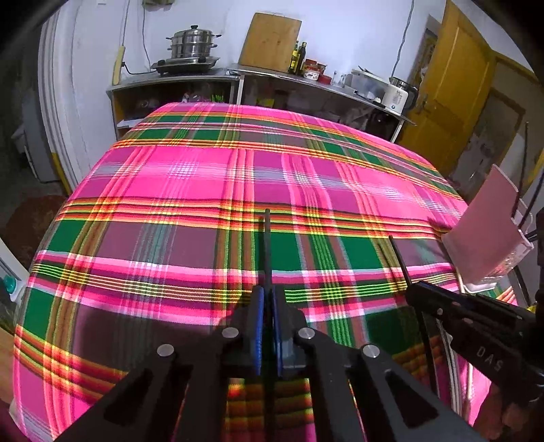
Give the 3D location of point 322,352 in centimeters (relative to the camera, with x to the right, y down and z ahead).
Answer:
(2.0, 4.2, 6.8)

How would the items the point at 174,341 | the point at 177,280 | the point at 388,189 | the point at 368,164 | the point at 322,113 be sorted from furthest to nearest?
1. the point at 322,113
2. the point at 368,164
3. the point at 388,189
4. the point at 177,280
5. the point at 174,341

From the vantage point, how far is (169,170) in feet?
0.646

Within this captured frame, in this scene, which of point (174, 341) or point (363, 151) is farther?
point (363, 151)

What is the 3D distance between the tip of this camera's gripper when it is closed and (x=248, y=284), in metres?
0.016

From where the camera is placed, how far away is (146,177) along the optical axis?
18.4cm

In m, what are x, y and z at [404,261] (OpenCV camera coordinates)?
(0.138, 0.024, 0.180)

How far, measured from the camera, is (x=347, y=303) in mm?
141

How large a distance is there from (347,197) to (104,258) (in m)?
0.244

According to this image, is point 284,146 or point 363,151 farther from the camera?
point 363,151

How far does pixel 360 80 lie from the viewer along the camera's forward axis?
1.014 meters

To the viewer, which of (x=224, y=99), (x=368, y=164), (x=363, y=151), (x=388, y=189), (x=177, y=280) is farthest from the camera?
(x=224, y=99)

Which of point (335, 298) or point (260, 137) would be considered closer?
point (335, 298)

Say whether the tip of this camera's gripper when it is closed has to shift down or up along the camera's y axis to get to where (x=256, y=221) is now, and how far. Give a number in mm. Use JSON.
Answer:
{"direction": "up", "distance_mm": 48}

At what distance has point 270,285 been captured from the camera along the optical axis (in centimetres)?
13.5

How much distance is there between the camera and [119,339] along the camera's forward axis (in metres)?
0.092

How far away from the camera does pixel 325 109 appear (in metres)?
1.254

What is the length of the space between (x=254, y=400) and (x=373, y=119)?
1.804 metres

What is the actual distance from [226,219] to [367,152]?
1.026 feet

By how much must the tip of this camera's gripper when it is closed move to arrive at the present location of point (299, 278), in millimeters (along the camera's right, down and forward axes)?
(22, -5, 18)

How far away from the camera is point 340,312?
136 mm

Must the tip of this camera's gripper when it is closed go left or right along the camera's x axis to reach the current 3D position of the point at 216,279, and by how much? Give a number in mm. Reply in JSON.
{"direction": "left", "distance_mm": 36}

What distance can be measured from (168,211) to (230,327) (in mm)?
120

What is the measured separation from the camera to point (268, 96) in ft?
3.799

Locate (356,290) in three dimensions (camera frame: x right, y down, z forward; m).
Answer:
(0.068, 0.041, 0.150)

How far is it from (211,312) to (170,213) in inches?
3.59

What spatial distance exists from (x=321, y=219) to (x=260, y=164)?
0.099 m
